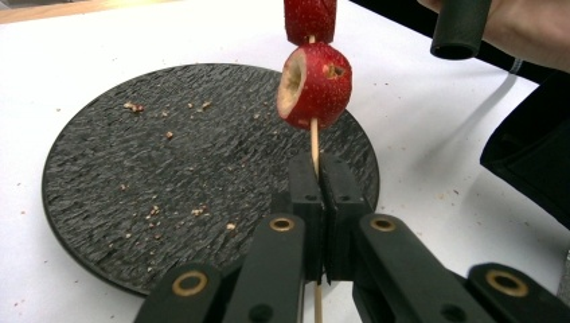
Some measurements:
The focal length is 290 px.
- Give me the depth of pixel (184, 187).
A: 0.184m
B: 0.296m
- A: 0.184m
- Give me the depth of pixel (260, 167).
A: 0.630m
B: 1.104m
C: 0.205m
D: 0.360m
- C: 0.205m
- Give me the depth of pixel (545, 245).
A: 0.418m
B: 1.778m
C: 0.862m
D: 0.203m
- D: 0.203m
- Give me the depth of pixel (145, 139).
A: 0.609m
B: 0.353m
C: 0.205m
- C: 0.205m
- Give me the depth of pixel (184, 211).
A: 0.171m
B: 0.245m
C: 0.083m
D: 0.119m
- A: 0.171m
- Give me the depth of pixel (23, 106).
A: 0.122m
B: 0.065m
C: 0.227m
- C: 0.227m
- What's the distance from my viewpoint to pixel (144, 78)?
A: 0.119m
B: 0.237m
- B: 0.237m
